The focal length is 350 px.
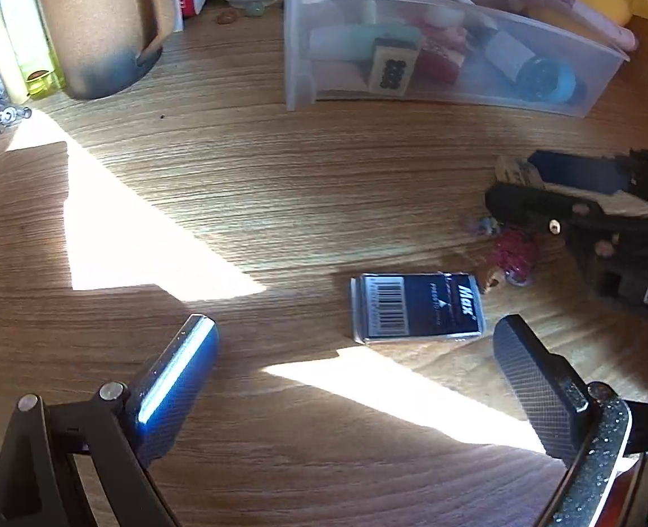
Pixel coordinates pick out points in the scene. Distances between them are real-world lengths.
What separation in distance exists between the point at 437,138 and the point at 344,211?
82 millimetres

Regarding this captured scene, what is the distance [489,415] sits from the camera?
11.7 cm

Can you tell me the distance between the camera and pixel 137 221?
15.3 cm

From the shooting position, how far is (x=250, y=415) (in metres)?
0.118

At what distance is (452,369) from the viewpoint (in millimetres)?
127

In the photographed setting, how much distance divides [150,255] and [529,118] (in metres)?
0.262

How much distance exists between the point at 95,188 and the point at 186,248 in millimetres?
77

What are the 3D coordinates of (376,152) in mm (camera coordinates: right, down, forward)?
(28, -60, 180)

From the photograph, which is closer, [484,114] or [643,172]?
[643,172]

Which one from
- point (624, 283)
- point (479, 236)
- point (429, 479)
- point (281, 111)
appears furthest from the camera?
point (281, 111)

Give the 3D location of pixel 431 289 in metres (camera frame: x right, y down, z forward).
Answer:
(0.043, 0.011, 0.134)

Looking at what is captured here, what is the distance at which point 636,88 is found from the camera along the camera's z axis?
0.858 feet

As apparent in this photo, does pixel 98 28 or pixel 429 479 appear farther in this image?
pixel 98 28

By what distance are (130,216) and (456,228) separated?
16.3cm

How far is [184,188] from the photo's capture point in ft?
0.536

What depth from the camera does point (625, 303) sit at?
0.077 m

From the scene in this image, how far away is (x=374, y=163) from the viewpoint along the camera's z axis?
17.5cm

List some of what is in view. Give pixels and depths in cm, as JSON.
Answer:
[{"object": "tan printed eraser", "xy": [512, 166], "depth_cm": 15.8}, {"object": "pink translucent trinket", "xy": [514, 252], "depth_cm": 14.6}]
